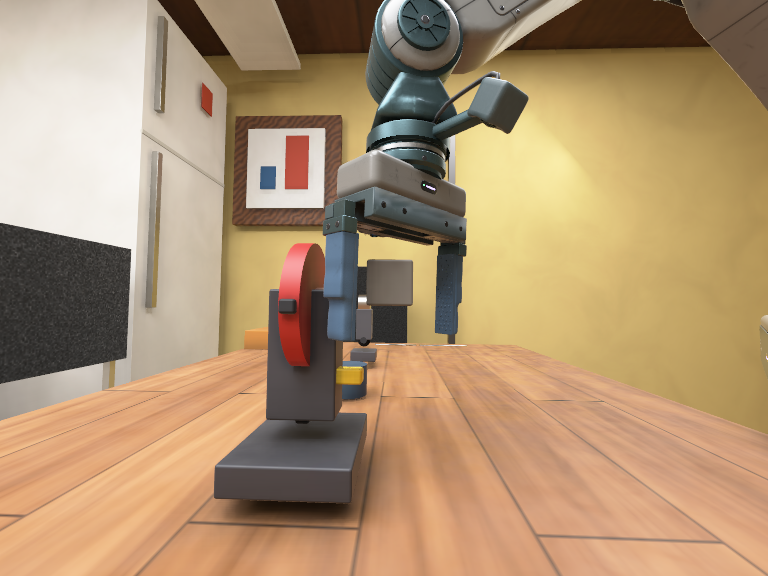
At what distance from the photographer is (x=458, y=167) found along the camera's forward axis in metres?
2.171

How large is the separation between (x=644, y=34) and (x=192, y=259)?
301.2 centimetres

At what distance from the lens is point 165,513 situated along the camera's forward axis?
0.727 feet

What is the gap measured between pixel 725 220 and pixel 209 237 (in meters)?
3.183

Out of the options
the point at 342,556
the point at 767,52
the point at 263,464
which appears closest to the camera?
the point at 342,556

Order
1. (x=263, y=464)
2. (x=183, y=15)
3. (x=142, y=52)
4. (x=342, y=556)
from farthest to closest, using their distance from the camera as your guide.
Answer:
(x=183, y=15), (x=142, y=52), (x=263, y=464), (x=342, y=556)

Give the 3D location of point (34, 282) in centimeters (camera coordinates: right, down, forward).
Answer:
(-99.4, -1.6, 94.3)

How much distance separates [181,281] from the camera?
1698 millimetres

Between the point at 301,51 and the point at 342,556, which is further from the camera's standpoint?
the point at 301,51

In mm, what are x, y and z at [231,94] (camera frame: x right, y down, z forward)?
(-1037, -1315, 2254)

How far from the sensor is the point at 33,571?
0.173 m

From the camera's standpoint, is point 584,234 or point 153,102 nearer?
point 153,102

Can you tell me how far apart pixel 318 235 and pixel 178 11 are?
4.906 ft

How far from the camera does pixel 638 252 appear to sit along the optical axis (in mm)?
2102

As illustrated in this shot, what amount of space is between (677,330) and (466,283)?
1336mm

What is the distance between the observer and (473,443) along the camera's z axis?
338 millimetres

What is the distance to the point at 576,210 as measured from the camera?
6.984 feet

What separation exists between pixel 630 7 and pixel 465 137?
1.084 metres

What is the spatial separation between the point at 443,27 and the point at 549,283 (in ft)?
6.991

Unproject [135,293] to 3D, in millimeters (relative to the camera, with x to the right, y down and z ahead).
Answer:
(-1049, 23, 1400)

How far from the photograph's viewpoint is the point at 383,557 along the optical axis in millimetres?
185

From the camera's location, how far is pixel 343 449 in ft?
0.786

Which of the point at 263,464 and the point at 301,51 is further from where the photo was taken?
the point at 301,51
